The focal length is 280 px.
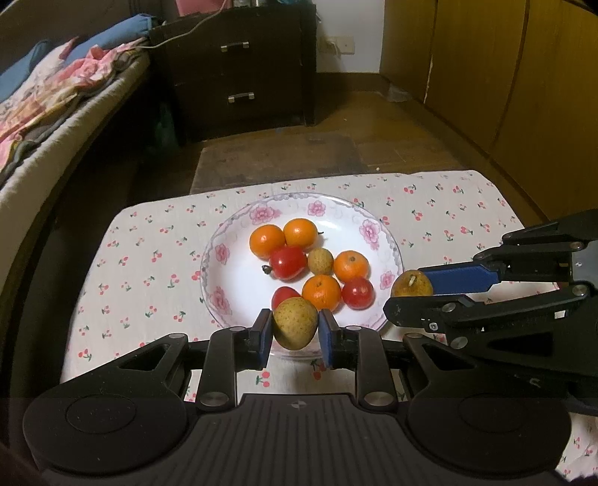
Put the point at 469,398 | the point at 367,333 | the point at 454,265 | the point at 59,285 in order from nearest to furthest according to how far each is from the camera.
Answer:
1. the point at 469,398
2. the point at 367,333
3. the point at 454,265
4. the point at 59,285

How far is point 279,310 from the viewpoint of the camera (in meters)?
0.155

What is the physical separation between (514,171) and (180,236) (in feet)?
2.845

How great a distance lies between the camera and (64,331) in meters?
0.237

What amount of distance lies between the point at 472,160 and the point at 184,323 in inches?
38.71

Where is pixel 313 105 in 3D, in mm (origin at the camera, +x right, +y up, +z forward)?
(57, 562, 969)

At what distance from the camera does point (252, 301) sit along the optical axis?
0.253m

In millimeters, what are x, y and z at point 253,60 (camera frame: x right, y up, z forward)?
(-152, 649, 778)

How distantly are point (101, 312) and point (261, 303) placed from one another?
0.601ft

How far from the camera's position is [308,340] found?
0.150 metres

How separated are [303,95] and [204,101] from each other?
36.5cm

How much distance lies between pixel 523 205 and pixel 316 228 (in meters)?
0.739

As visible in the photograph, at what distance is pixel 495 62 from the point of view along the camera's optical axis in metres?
0.527

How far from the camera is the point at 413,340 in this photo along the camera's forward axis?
0.094 metres

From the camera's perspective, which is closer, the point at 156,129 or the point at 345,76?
the point at 156,129

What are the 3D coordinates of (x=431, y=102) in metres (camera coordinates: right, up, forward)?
(0.530, 0.600, 0.914)

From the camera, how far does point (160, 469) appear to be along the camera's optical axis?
3.4 cm

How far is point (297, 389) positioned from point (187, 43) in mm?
983

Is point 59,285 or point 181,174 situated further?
point 181,174

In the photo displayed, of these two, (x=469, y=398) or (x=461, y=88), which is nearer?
(x=469, y=398)

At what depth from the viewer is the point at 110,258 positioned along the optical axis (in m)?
0.295

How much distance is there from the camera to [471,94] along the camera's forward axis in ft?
2.253

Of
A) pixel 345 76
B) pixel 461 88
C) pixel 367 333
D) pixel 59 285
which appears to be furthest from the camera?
pixel 345 76
